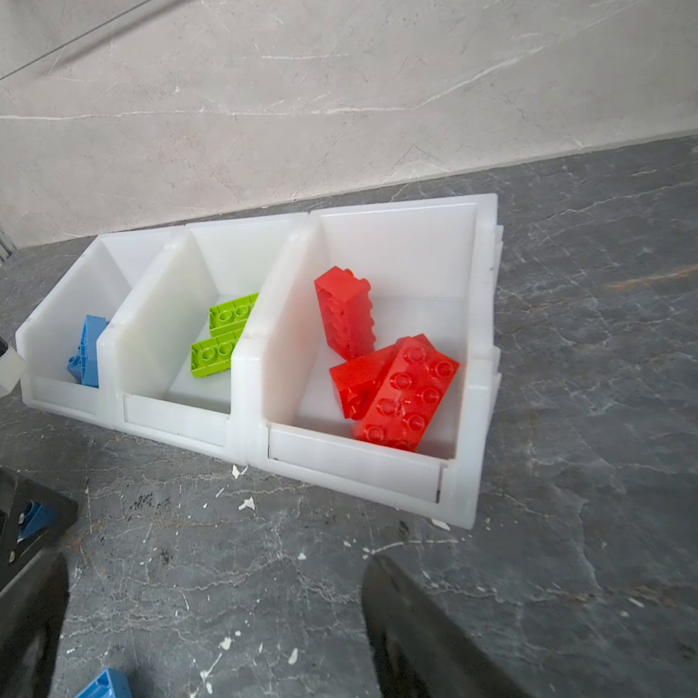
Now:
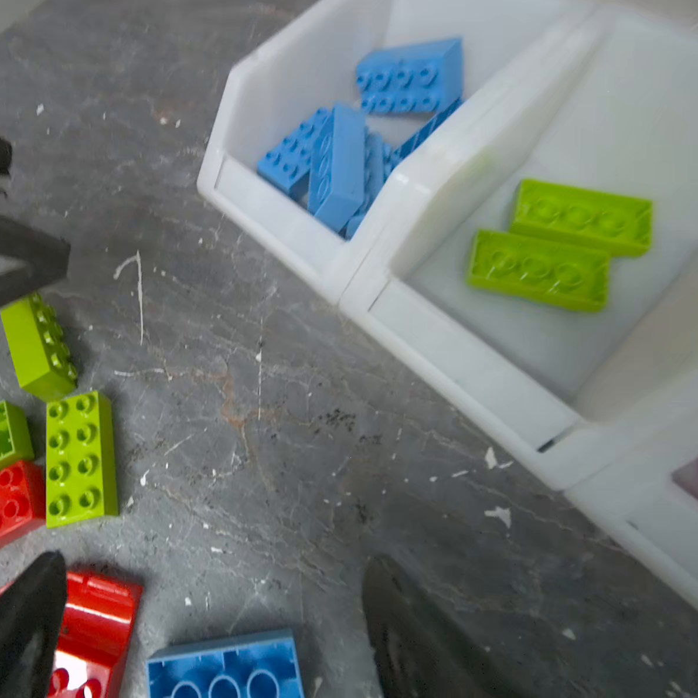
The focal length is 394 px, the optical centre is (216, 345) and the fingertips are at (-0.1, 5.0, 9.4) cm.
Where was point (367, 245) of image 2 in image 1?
[105, 385]
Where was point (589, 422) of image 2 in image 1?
[230, 415]
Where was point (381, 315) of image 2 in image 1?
[132, 420]
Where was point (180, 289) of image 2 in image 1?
[31, 474]
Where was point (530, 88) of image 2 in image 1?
[158, 274]
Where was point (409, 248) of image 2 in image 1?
[130, 374]
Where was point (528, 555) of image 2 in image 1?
[268, 520]
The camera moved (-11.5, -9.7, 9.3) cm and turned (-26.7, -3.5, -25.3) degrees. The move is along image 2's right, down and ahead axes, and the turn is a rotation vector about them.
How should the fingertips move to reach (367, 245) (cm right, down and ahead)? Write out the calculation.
Match in image 1: (105, 385)
Lens distortion: small
Corrected for the turn = (105, 385) rotated by (26.7, 3.5, 25.3) degrees = (157, 150)
Shift in x = 157 − 367 = -210 px
Pixels from centre = 157 − 216 = -59 px
Depth = (focal length × move right − pixels from centre × move ahead) ÷ shift = (394 × (-11.5) − (-59) × 9.3) ÷ (-210) = (-4531 − (-548.7)) ÷ (-210) = -3982.3 ÷ (-210) = 19.0 cm
Right of the camera ≈ 7.3 cm
Down from the camera ≈ -4.5 cm
From the fingertips = (right, down, depth) − fingertips = (7.3, -4.5, 19.0) − (-0.1, 5.0, 9.4) = (7.4, -9.5, 9.6) cm
Between the fingers? no
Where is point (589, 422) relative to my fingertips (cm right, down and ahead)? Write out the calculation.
Match in image 1: (230, 415)
Lens distortion: small
Corrected for the turn = (230, 415) rotated by (26.7, 3.5, 25.3) degrees = (264, 238)
Shift in x = 264 − 589 = -325 px
Pixels from centre = 264 − 216 = 48 px
Depth = (focal length × move right − pixels from centre × move ahead) ÷ shift = (394 × (-11.5) − 48 × 9.3) ÷ (-325) = (-4531 − 446.4) ÷ (-325) = -4977.4 ÷ (-325) = 15.3 cm
Right of the camera ≈ 14.6 cm
Down from the camera ≈ 2.8 cm
From the fingertips = (right, down, depth) − fingertips = (14.6, 2.8, 15.3) − (-0.1, 5.0, 9.4) = (14.7, -2.2, 5.9) cm
Between the fingers? no
